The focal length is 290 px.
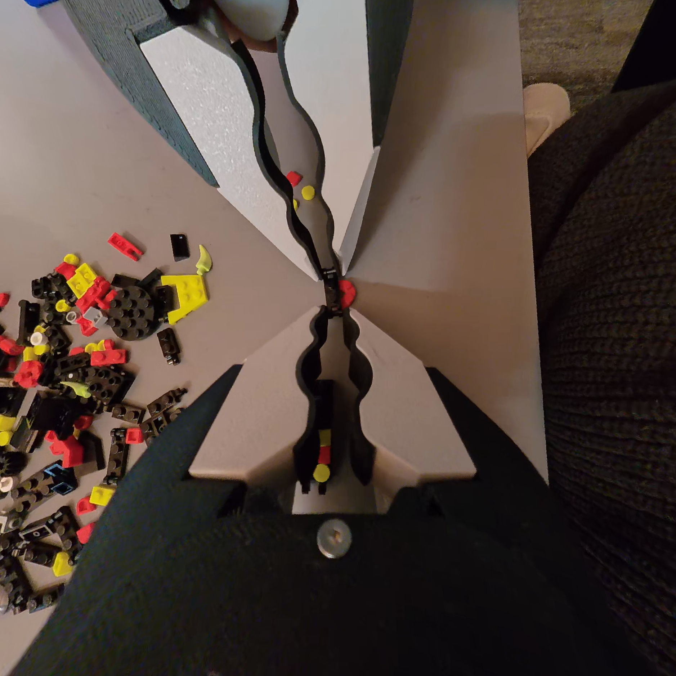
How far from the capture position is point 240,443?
71 mm

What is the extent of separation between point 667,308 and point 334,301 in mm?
127

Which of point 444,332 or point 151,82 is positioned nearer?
point 151,82

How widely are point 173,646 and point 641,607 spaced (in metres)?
0.128

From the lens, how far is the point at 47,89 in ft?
0.725

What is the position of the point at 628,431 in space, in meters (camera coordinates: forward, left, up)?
(0.092, -0.093, -0.030)

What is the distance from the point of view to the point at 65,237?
0.631 feet

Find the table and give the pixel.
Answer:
(443, 219)

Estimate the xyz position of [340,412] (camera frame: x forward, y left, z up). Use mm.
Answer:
(151, -1, -39)

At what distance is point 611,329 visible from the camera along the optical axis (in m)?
0.106

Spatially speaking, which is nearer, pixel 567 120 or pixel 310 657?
pixel 310 657

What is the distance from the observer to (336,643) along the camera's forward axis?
0.039 m

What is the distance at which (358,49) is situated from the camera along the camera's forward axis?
0.086 metres

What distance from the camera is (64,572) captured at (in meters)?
0.147

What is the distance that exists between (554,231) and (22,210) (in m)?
0.339

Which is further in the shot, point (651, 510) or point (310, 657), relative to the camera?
point (651, 510)

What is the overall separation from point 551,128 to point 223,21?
0.184 metres

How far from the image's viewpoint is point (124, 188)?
0.195 metres
